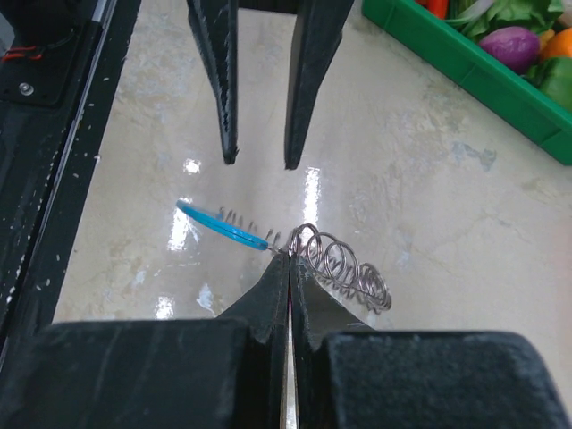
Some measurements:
Out of the spot at (522, 366) and the spot at (282, 22), the one further from the camera is the spot at (282, 22).
The spot at (160, 39) and the spot at (365, 247) are 14.2 inches apart.
The spot at (160, 39) sits deeper in the scene than the spot at (222, 273), by 3.1 inches.
Going straight from the spot at (91, 226) to the spot at (282, 22) covers 13.7 inches.
The camera sees the spot at (142, 193) at a depth of 14.9 inches.
The direct distance between the spot at (142, 193) and the spot at (222, 273) works out to 4.9 inches.
Looking through the camera, the spot at (91, 226) is about 14.3 inches away.
